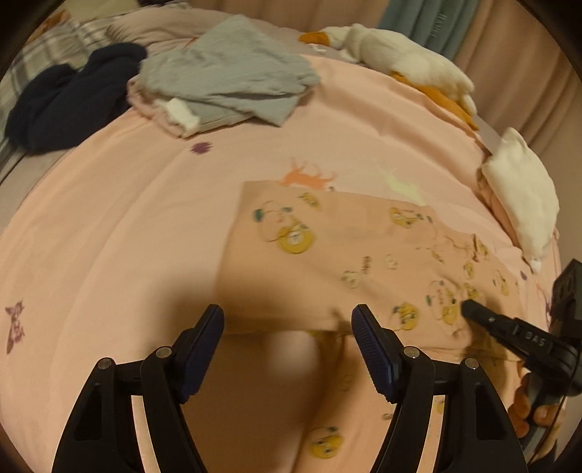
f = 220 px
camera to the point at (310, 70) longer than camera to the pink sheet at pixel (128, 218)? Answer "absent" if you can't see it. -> yep
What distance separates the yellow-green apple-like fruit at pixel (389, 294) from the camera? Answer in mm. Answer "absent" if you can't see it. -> absent
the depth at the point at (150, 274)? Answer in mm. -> 141 mm
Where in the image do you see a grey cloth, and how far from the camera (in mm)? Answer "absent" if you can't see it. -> (225, 72), 238 mm
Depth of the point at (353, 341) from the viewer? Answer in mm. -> 143 mm
